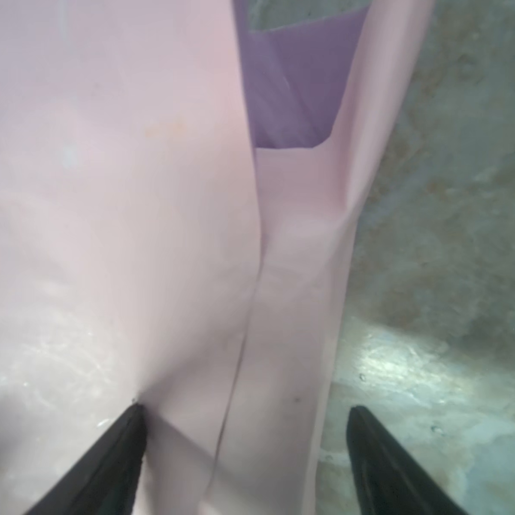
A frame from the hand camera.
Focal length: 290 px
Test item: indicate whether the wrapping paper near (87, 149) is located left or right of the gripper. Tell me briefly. Confirmed: left.
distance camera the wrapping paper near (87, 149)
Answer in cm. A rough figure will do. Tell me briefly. 7 centimetres from the camera.
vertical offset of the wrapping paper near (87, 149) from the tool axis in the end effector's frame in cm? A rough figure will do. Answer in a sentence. The wrapping paper near (87, 149) is 8 centimetres up.
